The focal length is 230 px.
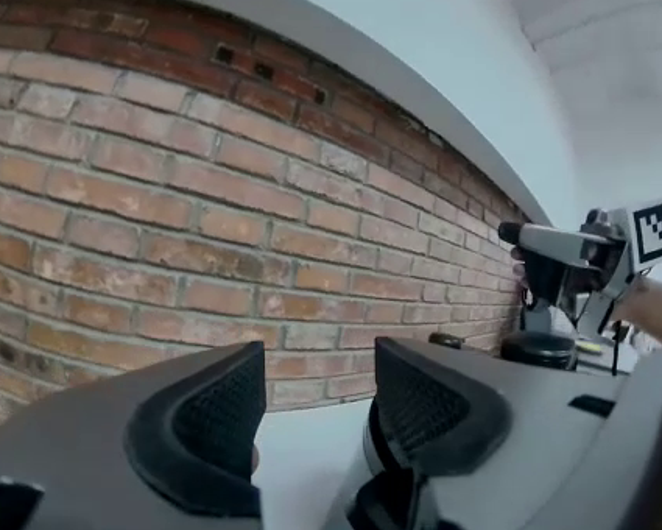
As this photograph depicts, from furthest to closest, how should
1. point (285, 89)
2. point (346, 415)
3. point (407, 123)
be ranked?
point (407, 123), point (346, 415), point (285, 89)

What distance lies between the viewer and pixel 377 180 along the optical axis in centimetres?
47.7

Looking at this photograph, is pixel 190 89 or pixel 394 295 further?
pixel 394 295

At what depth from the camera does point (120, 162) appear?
0.244 meters

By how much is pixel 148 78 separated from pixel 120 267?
0.294 m

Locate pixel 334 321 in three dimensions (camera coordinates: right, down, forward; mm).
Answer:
(6, 111, 461)

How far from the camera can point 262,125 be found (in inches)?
13.41

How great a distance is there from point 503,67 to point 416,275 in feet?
2.387

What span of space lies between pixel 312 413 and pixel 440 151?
2.330 ft

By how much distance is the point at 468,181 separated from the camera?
0.670 m

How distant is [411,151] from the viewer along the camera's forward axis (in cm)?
52.3

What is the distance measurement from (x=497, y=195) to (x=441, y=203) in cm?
42.1

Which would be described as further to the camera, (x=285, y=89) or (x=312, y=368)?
(x=312, y=368)

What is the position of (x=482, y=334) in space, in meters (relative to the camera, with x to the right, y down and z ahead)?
(0.590, 0.289, 0.849)

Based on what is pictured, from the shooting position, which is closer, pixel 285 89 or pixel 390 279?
pixel 285 89

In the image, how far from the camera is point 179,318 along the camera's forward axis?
319 millimetres

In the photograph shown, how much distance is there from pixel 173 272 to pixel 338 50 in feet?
1.506

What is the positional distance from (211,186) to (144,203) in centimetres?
10.2

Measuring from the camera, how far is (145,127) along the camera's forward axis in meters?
0.252

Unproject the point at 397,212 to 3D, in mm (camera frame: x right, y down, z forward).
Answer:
(154, -116, 518)

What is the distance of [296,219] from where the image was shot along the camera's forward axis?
0.395m

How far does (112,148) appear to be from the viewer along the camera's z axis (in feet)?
0.768

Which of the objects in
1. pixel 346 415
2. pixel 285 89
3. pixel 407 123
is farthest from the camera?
pixel 407 123
